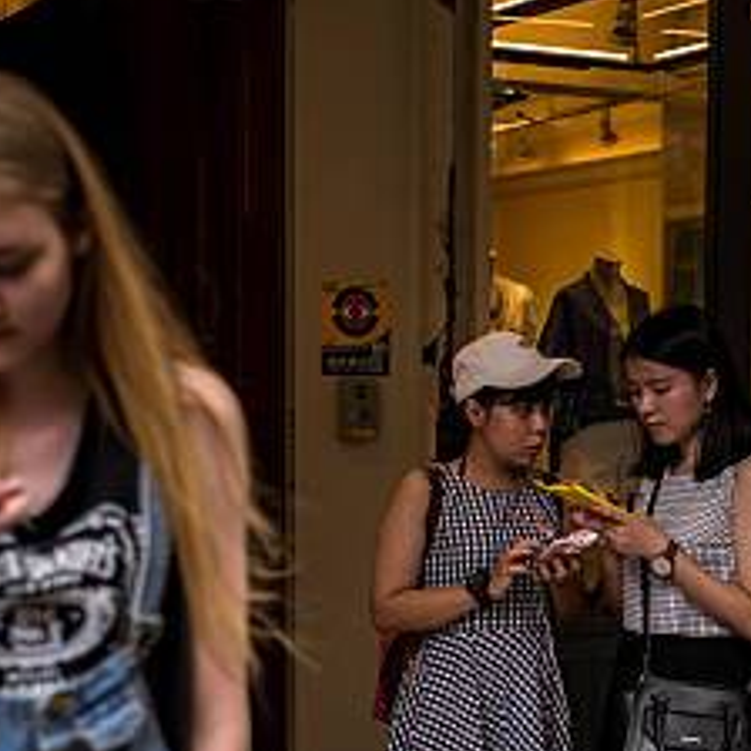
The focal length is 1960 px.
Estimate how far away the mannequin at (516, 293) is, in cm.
603.5
